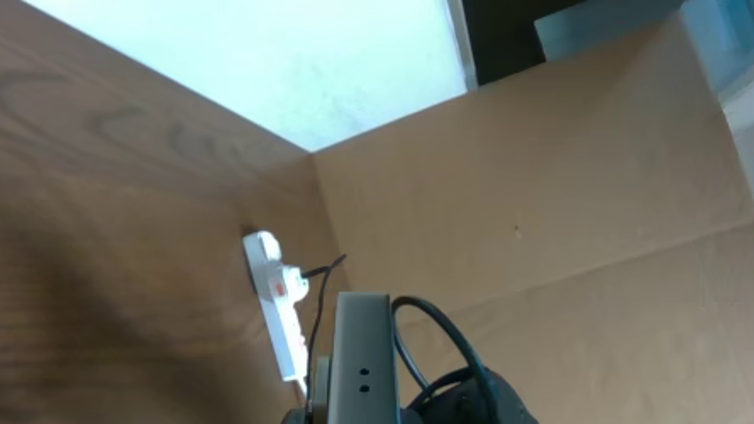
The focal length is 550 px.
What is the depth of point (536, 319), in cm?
105.0
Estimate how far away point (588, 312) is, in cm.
102.3
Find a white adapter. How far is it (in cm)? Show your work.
Pixel: (282, 285)
Edges: (265, 231), (306, 368)
Size in pixels = sqrt((306 - 265)^2 + (368 - 231)^2) = 143 px
True size: about 20.1 cm
Distance from the camera = focal length * true size / size in pixels = 550 * 20.1 / 143 = 77.3 cm
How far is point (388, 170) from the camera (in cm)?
114.7
